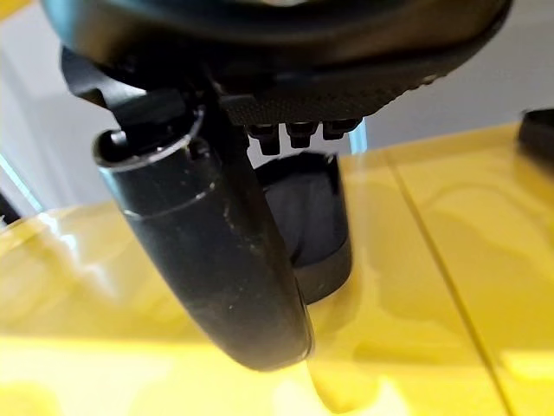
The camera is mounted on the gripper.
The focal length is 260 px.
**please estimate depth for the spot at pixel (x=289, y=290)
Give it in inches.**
About 3.0 inches

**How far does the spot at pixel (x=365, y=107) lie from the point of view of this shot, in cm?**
About 6.2 centimetres

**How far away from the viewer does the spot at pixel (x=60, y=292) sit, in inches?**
About 12.9 inches

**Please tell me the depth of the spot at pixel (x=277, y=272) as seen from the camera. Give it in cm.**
About 7.1 centimetres

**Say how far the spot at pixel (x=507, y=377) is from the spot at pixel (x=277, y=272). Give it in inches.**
About 5.8 inches

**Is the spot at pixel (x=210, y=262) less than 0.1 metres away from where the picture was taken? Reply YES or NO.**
YES

